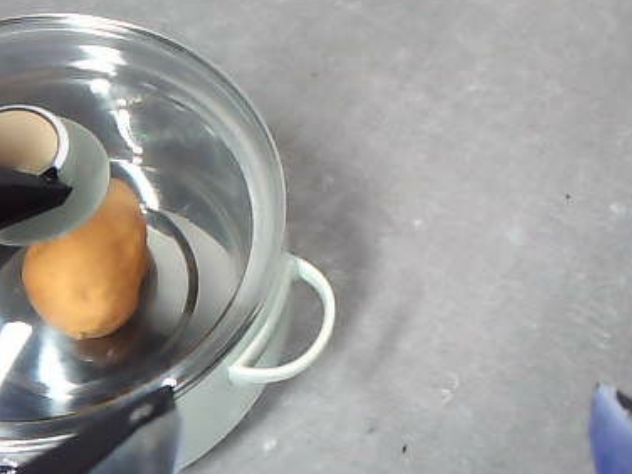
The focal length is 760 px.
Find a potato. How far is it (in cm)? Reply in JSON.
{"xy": [84, 274], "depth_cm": 40.4}
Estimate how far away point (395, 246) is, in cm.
55.1
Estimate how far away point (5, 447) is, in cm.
32.6
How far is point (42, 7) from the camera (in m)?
0.605
